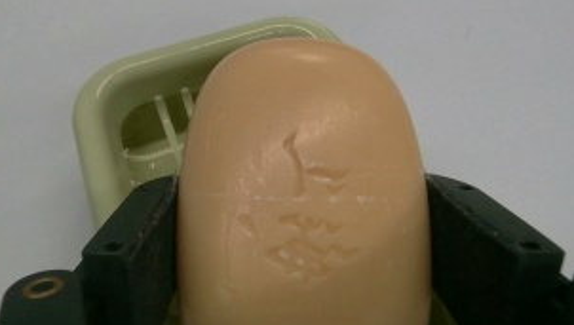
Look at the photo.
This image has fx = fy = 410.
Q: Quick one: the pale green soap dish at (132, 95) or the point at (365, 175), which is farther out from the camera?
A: the pale green soap dish at (132, 95)
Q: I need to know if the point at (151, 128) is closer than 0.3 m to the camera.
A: yes
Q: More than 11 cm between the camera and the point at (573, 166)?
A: yes
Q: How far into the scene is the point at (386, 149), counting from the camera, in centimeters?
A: approx. 8.2 cm
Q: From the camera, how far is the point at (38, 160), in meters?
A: approx. 0.137 m
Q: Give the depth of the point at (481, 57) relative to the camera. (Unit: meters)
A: approx. 0.176 m
